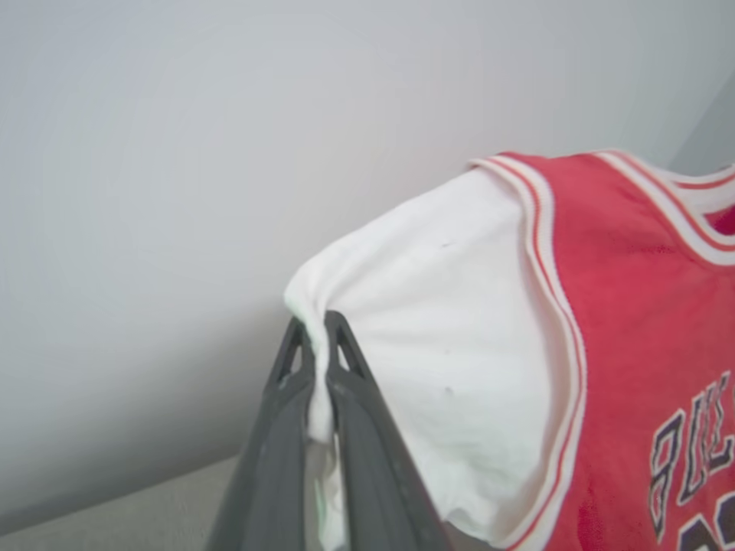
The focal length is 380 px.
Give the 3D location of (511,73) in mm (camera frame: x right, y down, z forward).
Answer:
(98, -139, 267)

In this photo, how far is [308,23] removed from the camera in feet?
0.618

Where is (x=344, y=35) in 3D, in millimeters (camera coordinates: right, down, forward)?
(-13, -129, 199)

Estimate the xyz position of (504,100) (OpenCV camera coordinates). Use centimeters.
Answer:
(9.7, -12.6, 28.2)

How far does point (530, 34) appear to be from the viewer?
0.838 ft

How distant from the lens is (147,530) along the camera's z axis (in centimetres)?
23.1

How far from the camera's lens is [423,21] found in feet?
0.688

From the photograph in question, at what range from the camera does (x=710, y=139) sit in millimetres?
483

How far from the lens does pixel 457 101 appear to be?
0.261m

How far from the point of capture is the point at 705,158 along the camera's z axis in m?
0.503

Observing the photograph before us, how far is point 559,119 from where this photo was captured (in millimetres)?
329

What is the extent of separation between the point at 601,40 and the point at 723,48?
192 mm

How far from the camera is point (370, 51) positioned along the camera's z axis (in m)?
0.209
